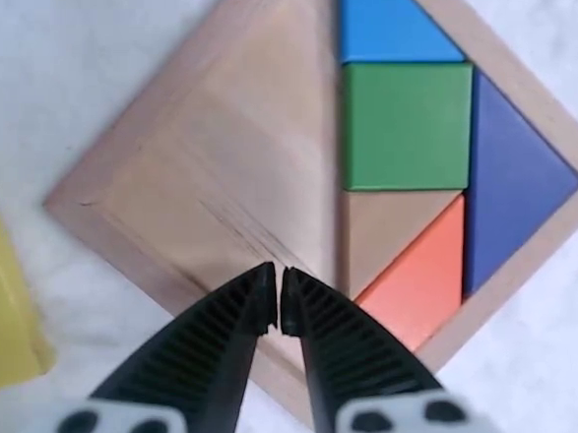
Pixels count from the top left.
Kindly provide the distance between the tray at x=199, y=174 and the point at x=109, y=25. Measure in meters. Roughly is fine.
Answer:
That's roughly 0.05 meters.
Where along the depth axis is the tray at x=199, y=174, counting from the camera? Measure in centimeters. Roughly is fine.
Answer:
Close to 13 centimeters.
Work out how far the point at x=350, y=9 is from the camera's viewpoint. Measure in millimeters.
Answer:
I'd estimate 120 millimeters.
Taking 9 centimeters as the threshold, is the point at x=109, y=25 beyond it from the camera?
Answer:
Yes.
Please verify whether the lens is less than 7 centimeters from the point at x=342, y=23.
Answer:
No.
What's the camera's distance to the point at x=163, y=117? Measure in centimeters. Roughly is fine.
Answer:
Estimated at 13 centimeters.
